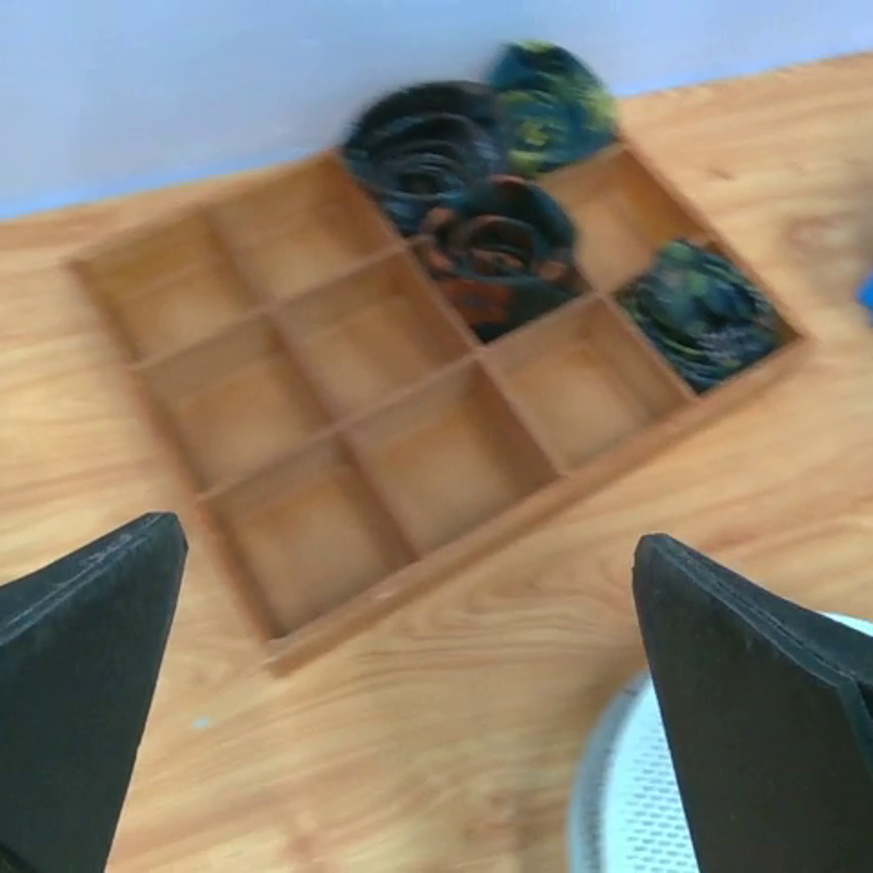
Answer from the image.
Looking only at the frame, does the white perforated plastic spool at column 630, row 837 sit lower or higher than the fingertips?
Lower
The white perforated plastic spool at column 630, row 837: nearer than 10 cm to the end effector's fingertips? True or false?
False
